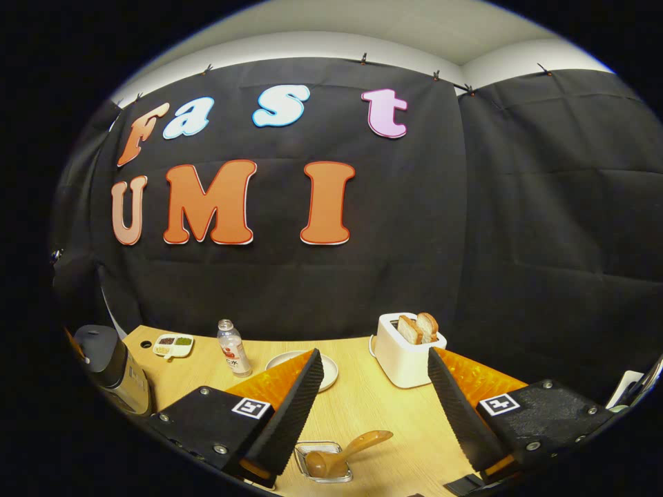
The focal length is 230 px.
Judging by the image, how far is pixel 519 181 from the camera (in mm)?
529

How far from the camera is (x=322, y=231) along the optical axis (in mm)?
756

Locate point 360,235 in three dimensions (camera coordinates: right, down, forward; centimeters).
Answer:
(10.3, -5.1, 77.6)

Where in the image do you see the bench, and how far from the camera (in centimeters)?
(370,407), 39.7 centimeters

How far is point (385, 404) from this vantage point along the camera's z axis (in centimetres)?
40.2

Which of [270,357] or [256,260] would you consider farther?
[256,260]

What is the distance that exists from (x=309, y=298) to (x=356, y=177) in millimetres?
519

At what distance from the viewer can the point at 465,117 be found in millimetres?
732

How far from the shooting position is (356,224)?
0.768 meters

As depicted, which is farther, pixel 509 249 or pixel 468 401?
pixel 509 249

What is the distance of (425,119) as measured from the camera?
28.47 inches

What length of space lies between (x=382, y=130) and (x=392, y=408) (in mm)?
1004

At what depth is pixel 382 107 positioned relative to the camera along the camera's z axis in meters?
0.694

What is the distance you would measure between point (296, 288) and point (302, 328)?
19.0 centimetres

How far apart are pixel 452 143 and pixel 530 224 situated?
1.707 feet

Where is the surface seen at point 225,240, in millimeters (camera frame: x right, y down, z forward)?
(-375, -33, 715)

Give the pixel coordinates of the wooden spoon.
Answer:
[346,452]

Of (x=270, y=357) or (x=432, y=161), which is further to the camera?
(x=432, y=161)

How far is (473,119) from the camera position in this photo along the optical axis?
688 mm
